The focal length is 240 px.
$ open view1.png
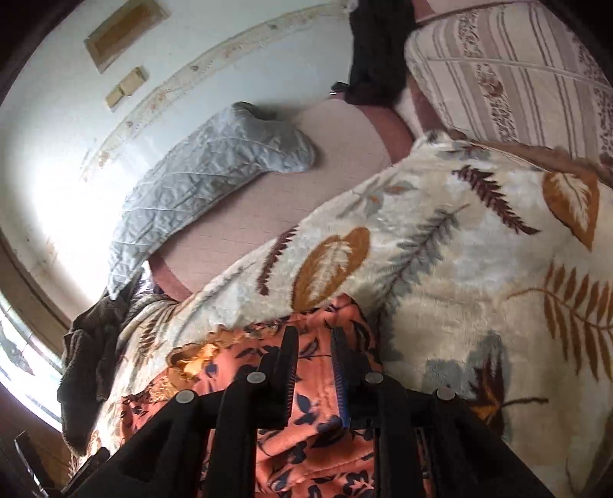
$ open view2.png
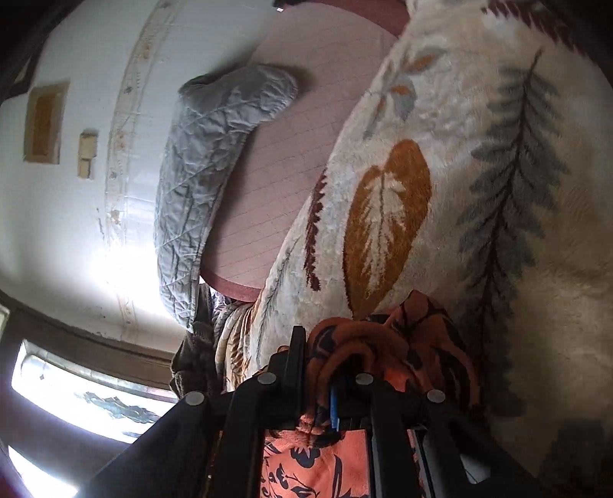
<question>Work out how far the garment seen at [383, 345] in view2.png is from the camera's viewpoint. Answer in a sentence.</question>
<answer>Its depth is about 10.3 centimeters.</answer>
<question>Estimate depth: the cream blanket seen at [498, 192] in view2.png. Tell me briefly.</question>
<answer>About 9.8 centimeters.</answer>
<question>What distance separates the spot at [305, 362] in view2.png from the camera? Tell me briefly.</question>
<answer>Estimated at 9.3 centimeters.</answer>
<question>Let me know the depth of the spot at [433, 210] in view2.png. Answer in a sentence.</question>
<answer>The depth is 14.7 centimeters.</answer>
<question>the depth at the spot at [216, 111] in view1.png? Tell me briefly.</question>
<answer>Close to 60.4 centimeters.</answer>
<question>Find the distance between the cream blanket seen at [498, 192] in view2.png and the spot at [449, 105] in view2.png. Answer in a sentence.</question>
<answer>I'd say 9.5 centimeters.</answer>
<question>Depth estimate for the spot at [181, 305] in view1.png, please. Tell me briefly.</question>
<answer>Roughly 53.6 centimeters from the viewpoint.</answer>
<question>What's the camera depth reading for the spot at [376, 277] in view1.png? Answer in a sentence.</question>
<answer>Its depth is about 28.2 centimeters.</answer>
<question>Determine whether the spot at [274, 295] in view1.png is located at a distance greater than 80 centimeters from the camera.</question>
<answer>no</answer>
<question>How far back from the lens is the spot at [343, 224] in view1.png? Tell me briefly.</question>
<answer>40.2 centimeters from the camera.</answer>
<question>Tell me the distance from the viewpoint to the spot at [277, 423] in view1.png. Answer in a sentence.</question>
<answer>I'd say 6.5 centimeters.</answer>
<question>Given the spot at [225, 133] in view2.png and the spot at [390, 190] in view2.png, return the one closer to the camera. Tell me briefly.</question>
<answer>The spot at [390, 190] in view2.png.</answer>
